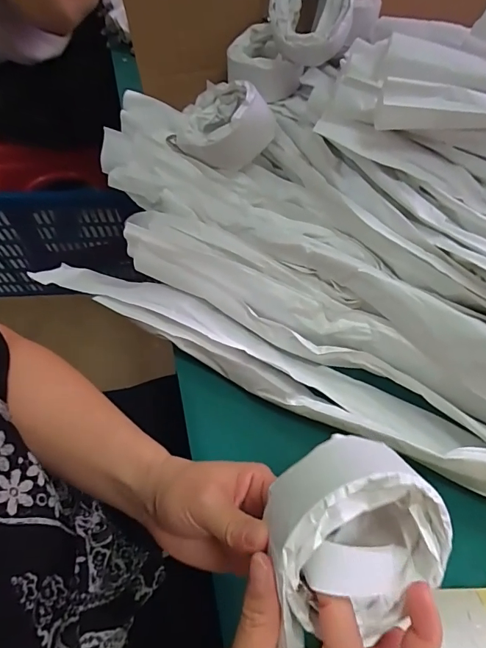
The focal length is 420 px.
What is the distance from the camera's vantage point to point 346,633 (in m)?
0.199

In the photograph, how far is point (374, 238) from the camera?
0.404 meters

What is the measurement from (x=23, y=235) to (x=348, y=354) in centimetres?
101.8

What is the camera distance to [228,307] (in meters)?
0.433

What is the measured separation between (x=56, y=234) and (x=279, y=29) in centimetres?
86.4

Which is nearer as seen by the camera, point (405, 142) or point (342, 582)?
point (342, 582)

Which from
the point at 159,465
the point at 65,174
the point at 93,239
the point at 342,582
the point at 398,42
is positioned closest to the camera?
the point at 342,582

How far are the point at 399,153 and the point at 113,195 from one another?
29.66 inches

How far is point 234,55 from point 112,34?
433 mm

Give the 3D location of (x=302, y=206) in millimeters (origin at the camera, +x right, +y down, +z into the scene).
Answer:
(66, -130, 450)

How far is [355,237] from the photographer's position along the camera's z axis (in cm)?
41.9

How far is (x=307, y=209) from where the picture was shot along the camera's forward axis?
0.445 meters

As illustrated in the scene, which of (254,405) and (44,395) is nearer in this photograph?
(44,395)

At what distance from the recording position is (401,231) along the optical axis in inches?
15.24

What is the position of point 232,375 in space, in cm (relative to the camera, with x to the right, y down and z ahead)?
(-0.9, 4.9, 41.2)

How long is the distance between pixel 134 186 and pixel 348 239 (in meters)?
0.268

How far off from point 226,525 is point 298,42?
1.469 ft

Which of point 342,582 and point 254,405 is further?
point 254,405

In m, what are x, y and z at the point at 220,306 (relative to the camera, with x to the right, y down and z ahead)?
(-0.022, -0.019, 0.436)

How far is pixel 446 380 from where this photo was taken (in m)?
0.374

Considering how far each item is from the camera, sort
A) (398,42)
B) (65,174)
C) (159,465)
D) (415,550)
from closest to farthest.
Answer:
(415,550), (159,465), (398,42), (65,174)

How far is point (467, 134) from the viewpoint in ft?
1.193

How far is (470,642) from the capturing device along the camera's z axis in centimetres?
31.4
